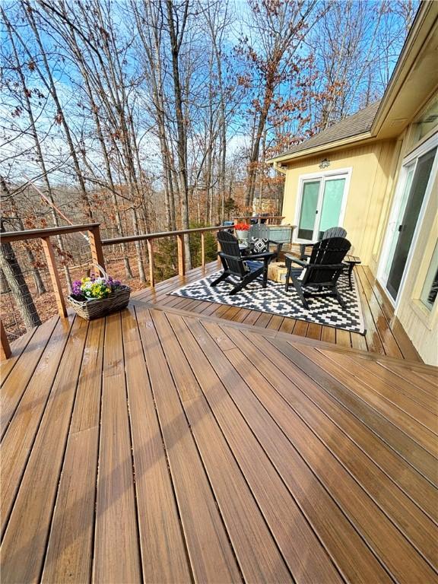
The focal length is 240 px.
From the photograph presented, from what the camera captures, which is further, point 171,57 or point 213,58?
point 213,58

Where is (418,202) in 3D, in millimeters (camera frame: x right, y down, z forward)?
(2344, -1049, 2812)

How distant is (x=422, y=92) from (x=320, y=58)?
30.8 feet

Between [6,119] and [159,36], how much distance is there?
4.82 m

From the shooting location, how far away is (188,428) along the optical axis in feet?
4.21

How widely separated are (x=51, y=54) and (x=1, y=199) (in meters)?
3.83

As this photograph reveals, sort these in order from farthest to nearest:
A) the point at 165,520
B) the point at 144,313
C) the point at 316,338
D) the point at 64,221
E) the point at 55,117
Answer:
the point at 64,221 → the point at 55,117 → the point at 144,313 → the point at 316,338 → the point at 165,520

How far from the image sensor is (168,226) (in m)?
9.67

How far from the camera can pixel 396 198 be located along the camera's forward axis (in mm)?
3855

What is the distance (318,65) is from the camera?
30.1ft

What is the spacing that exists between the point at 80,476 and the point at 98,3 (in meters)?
10.2

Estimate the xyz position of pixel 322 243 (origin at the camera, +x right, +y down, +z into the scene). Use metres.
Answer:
(1.22, -0.57, 2.84)

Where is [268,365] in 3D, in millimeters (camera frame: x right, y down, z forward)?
(373, 558, 1821)

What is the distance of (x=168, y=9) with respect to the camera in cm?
597

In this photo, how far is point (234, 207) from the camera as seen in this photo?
13109mm

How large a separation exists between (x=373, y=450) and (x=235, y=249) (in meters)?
2.62

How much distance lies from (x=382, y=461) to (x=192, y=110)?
11.1 meters

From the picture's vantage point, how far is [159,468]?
108 centimetres

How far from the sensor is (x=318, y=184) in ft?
19.9

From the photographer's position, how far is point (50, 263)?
233 cm

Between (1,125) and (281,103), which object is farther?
(281,103)

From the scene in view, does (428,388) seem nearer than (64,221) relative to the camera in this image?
Yes

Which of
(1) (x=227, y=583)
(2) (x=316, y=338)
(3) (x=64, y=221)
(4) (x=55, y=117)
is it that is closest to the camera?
(1) (x=227, y=583)
